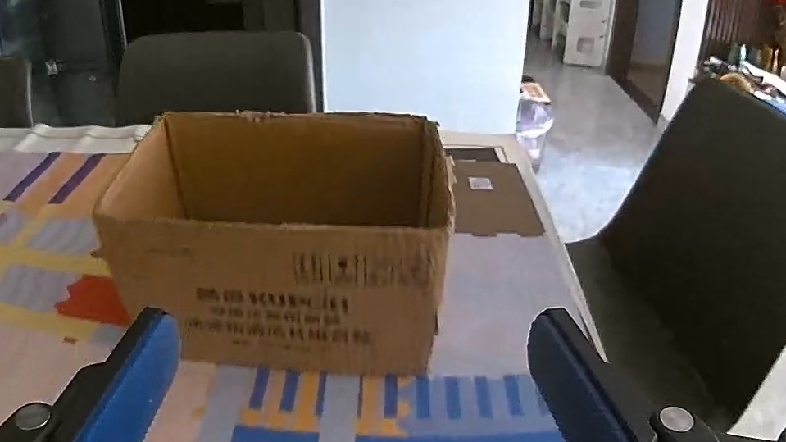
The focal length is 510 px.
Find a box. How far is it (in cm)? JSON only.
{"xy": [289, 240], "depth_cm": 29.0}
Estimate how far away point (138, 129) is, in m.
0.752
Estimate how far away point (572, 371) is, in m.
0.091
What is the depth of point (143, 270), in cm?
31.5
